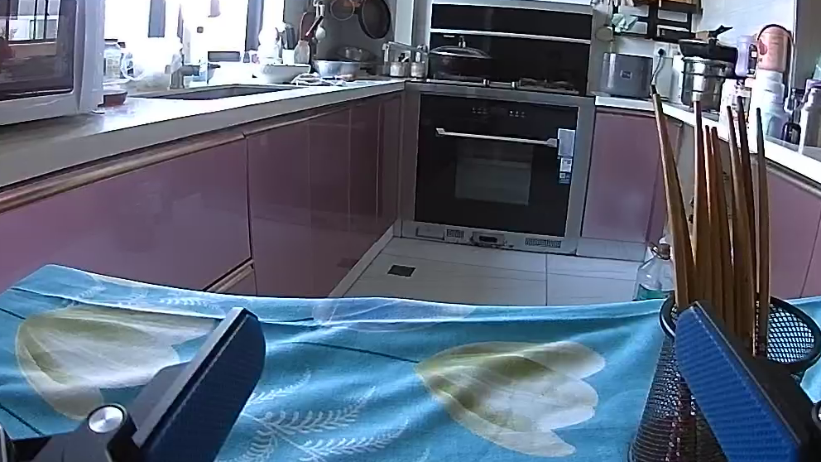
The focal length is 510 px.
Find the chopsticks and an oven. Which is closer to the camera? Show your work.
Chopsticks: at (713, 218), depth ≈ 26.4 cm
Oven: at (498, 169), depth ≈ 244.2 cm
Depths: 26.4 < 244.2
Closer to the camera: chopsticks
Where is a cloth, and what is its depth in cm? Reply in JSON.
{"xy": [382, 459], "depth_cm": 23.6}
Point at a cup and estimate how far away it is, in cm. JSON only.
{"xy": [684, 446], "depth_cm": 20.6}
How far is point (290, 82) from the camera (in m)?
1.784
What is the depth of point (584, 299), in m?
2.002
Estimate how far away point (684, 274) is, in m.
0.248
